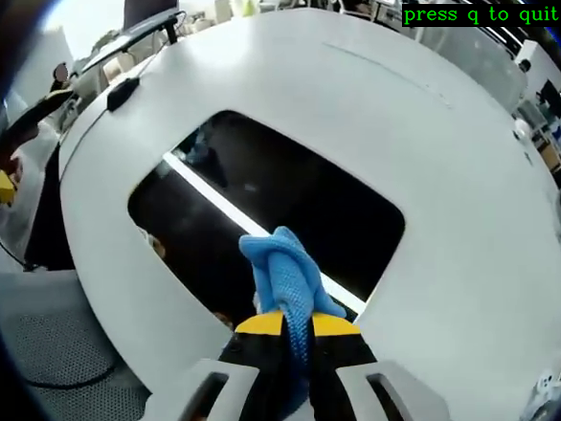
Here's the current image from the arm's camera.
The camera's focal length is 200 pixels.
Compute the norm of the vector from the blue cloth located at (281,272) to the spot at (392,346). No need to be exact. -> It's about 111 mm.
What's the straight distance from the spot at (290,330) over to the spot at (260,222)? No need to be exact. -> I'd say 85 mm.
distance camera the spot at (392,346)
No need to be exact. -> Looks like 114 mm.
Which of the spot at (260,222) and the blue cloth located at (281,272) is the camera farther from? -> It would be the spot at (260,222).
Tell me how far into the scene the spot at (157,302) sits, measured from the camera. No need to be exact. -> The spot at (157,302) sits about 132 mm away.
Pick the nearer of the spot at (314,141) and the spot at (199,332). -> Pretty sure it's the spot at (199,332).
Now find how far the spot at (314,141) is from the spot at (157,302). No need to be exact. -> 208 mm or so.
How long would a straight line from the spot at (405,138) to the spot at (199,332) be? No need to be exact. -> Around 288 mm.
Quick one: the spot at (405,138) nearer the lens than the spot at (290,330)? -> No
